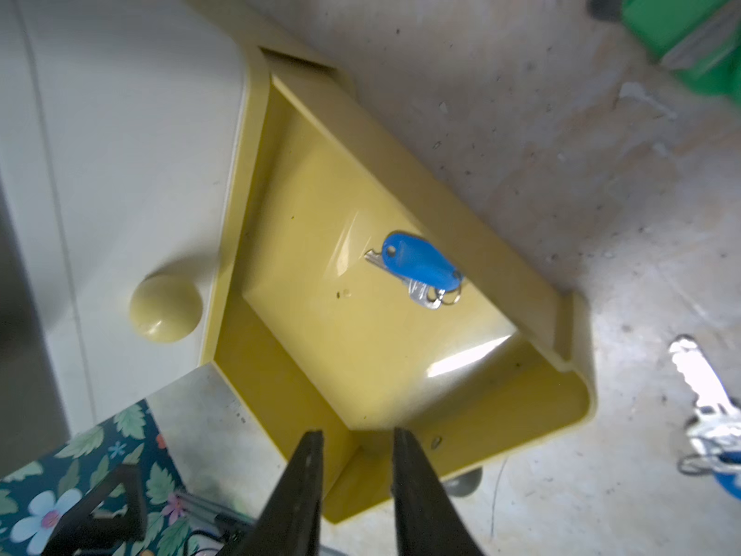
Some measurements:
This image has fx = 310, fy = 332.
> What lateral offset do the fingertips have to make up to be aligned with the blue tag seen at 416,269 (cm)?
3.7 cm right
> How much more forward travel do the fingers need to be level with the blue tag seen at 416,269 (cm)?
approx. 9.1 cm
